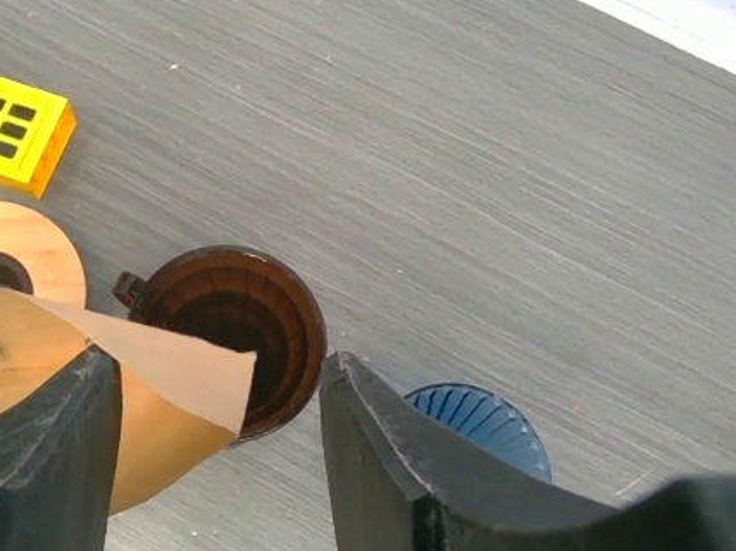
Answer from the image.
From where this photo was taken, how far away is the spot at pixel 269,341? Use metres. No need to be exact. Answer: Roughly 0.44 metres.
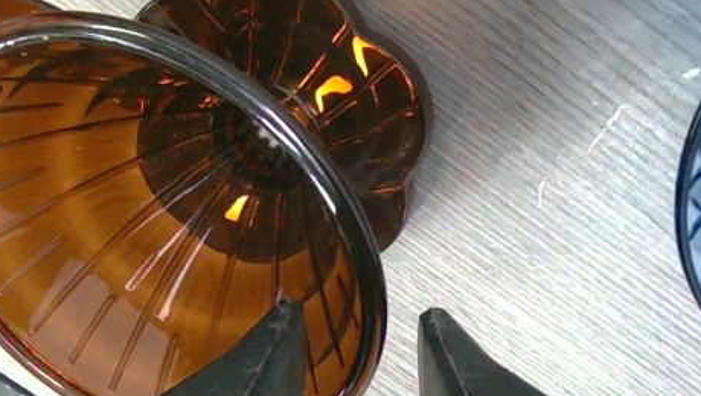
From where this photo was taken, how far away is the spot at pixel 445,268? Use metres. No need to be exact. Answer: Roughly 0.21 metres.
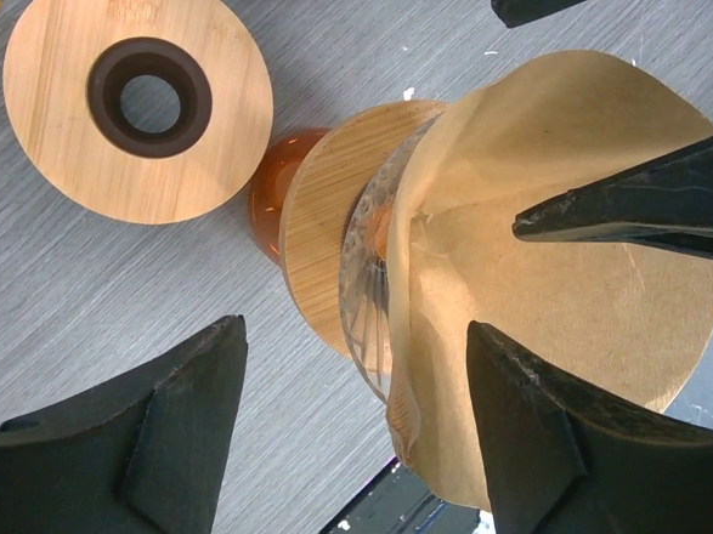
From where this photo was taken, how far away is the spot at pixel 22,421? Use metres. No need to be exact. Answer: Roughly 0.08 metres.
